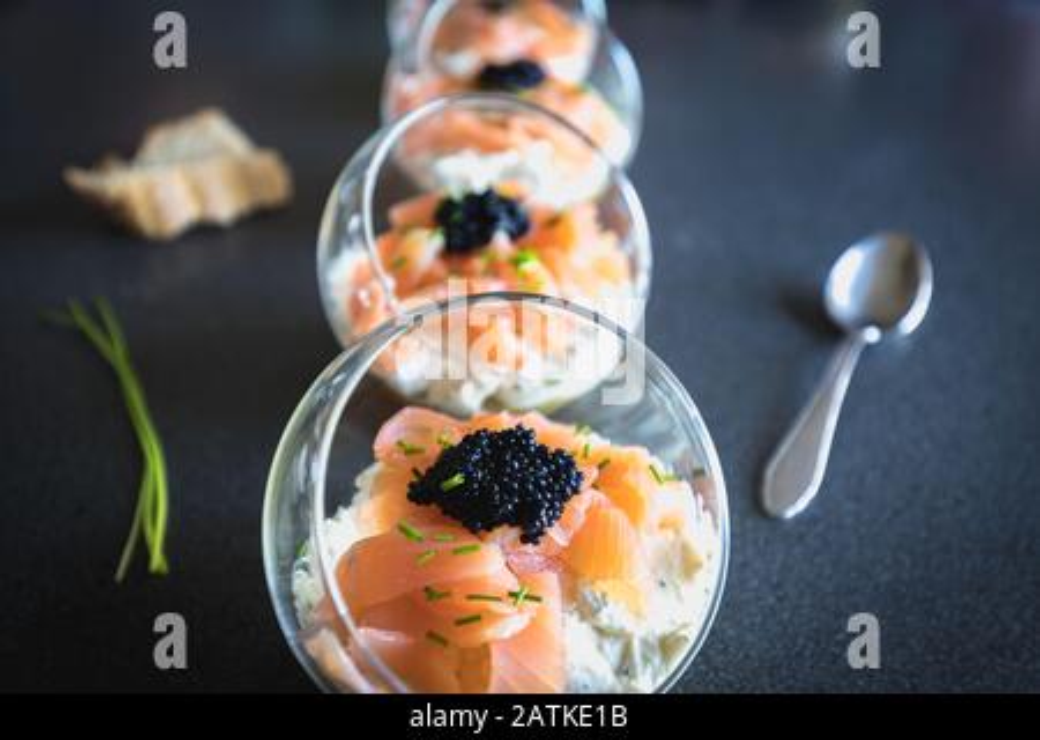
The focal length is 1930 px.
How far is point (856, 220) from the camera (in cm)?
56.3
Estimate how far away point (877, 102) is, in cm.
62.2
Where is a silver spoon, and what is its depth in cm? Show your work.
Location: (865, 320)
Edges: (775, 516), (904, 234)
Size in the image = sqrt((904 - 775)^2 + (516 - 234)^2) = 310 px
Actual size ≈ 8.2 cm
Depth = focal length * actual size / size in the image = 1930 * 8.2 / 310 = 51.1 cm
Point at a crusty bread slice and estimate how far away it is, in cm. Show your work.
Location: (188, 176)
Edges: (72, 188), (285, 167)
Size in the image = sqrt((285 - 72)^2 + (188 - 167)^2) = 214 px
Actual size ≈ 6.0 cm
Depth = focal length * actual size / size in the image = 1930 * 6.0 / 214 = 54.1 cm
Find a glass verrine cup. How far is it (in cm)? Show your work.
Location: (352, 512)
Edges: (264, 535), (722, 507)
Size in the image = sqrt((722 - 264)^2 + (535 - 507)^2) = 459 px
Actual size ≈ 9.2 cm
Depth = focal length * actual size / size in the image = 1930 * 9.2 / 459 = 38.7 cm
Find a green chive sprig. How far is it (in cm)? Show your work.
Location: (144, 433)
Edges: (98, 299), (165, 572)
Size in the image = sqrt((165 - 98)^2 + (572 - 299)^2) = 281 px
Actual size ≈ 6.7 cm
Depth = focal length * actual size / size in the image = 1930 * 6.7 / 281 = 46.0 cm
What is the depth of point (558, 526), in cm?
38.3
